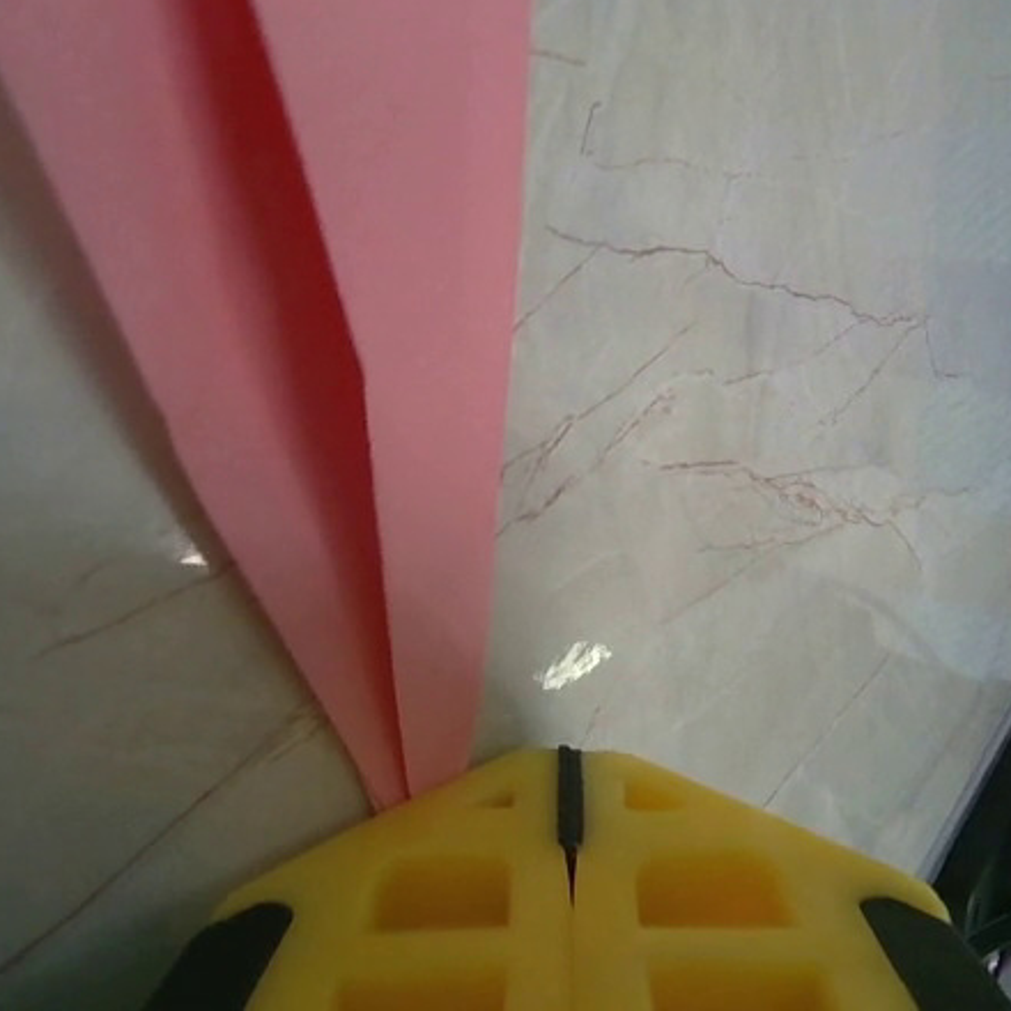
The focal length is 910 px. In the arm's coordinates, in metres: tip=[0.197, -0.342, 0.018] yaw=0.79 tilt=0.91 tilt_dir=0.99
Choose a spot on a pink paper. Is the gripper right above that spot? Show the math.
Pink paper: pixel (396, 12)
Going straight down, the gripper lands at: (536, 786)
Offset right in the picture ≈ -0.015 m
Offset up in the picture ≈ 0.073 m
Picture right, in the arm's axes = (cos(yaw), sin(yaw)) = (cos(0.79), sin(0.79)) = (0.704, 0.710)
Picture up, in the arm's axes = (-sin(yaw), cos(yaw)) = (-0.710, 0.704)
Move = offset right × picture right + offset up × picture up = -0.015 × (0.704, 0.710) + 0.073 × (-0.710, 0.704) = (-0.062, 0.041) m
Target = tip + move = (0.197, -0.342) + (-0.062, 0.041) = (0.135, -0.301) m
Length of the move = √((-0.062)² + 0.041²) = 0.074 m
Lined up (within 0.02 m)? 0.074 ≥ 0.02, so no
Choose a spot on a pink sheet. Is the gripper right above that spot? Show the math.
Pink sheet: pixel (113, 17)
Going straight down, the gripper lands at: (536, 786)
Offset right in the picture ≈ -0.034 m
Offset up in the picture ≈ 0.070 m
Picture right, in the arm's axes = (cos(yaw), sin(yaw)) = (cos(0.79), sin(0.79)) = (0.704, 0.710)
Picture up, in the arm's axes = (-sin(yaw), cos(yaw)) = (-0.710, 0.704)
Move = offset right × picture right + offset up × picture up = -0.034 × (0.704, 0.710) + 0.070 × (-0.710, 0.704) = (-0.074, 0.025) m
Target = tip + move = (0.197, -0.342) + (-0.074, 0.025) = (0.123, -0.317) m
Length of the move = √((-0.074)² + 0.025²) = 0.078 m
Lined up (within 0.02 m)? 0.078 ≥ 0.02, so no
